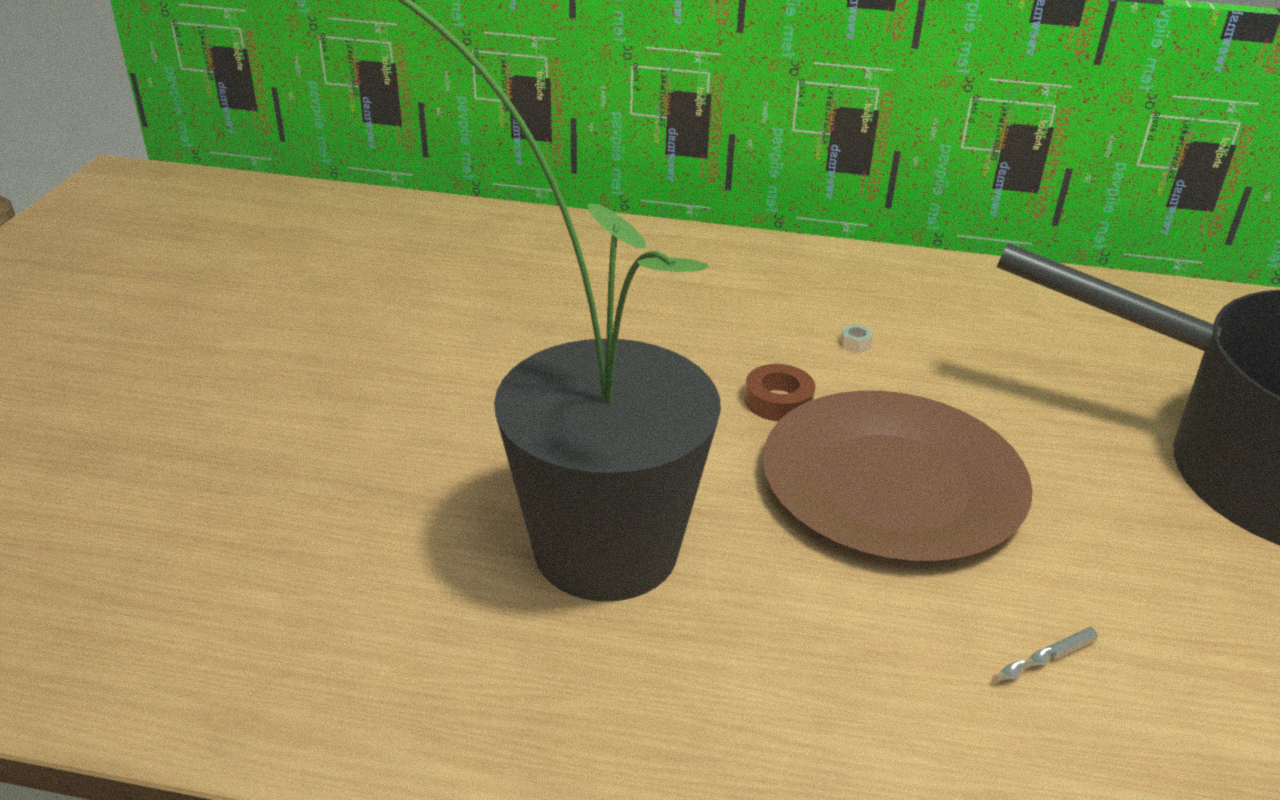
The depth offset of the nut at (856, 338) relative to the plate at (897, 475) is 0.141 m.
The plate at (897, 475) and the point at (1237, 388) sit about 0.251 m from each other.
From the viewpoint of this photo, the point at (513, 430) is 0.732 m away.
